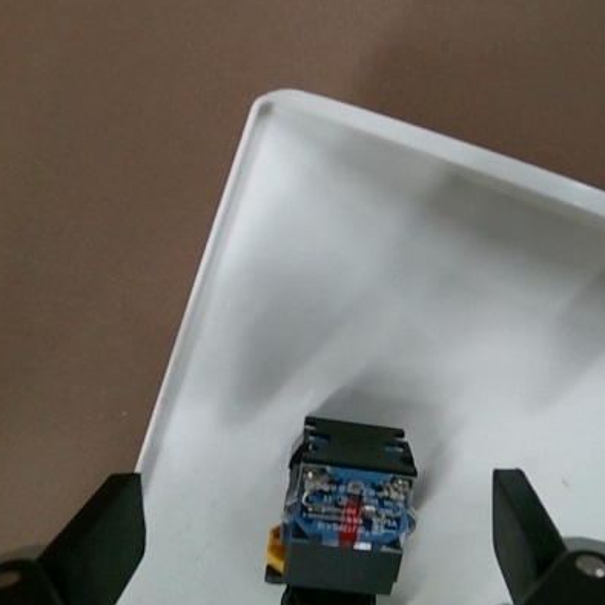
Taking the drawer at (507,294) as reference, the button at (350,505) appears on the left side in the photo.
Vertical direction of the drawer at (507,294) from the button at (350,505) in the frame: up
